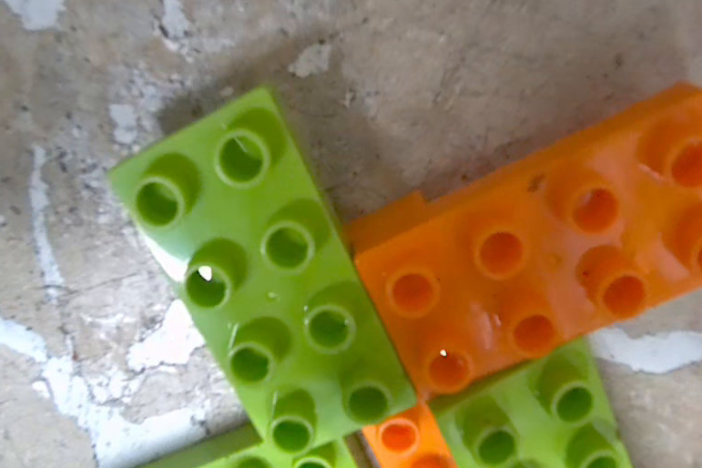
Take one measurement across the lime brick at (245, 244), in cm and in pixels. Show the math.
True size ≈ 6.2 cm
Edges: (186, 128), (344, 436)
Size in pixels = √((344 - 186)² + (436 - 128)²) = 346 px
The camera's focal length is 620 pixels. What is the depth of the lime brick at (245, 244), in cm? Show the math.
Depth = focal length × true size / size in pixels = 620 × 6.2 / 346 = 11.1 cm
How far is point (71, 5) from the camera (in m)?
0.12
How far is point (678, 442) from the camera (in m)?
0.14
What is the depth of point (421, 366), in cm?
11.2
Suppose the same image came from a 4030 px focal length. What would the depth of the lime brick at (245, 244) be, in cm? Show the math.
Depth = focal length × true size / size in pixels = 4030 × 6.2 / 346 = 72.2 cm
